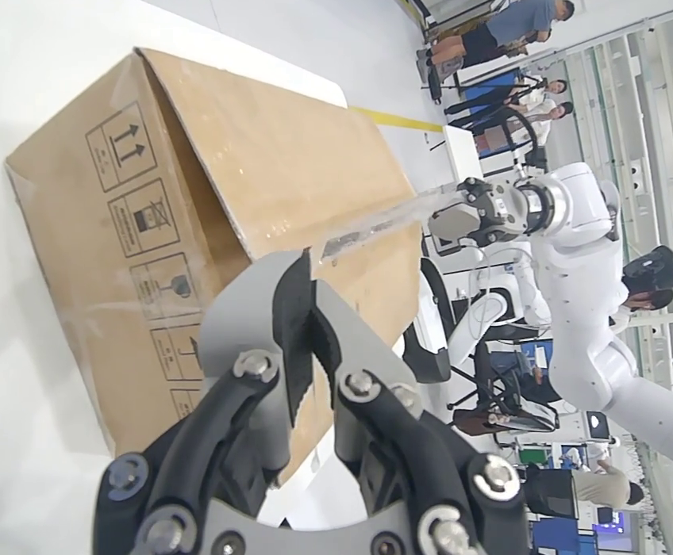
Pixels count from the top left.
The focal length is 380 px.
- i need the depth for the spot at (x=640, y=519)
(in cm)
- 467.5cm
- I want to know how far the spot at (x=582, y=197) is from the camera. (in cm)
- 50.3cm
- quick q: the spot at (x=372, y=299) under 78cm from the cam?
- yes
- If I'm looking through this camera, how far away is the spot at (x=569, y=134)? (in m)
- 5.150m
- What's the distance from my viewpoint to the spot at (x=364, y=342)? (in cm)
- 10.5cm
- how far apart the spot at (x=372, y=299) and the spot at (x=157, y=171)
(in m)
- 0.203m
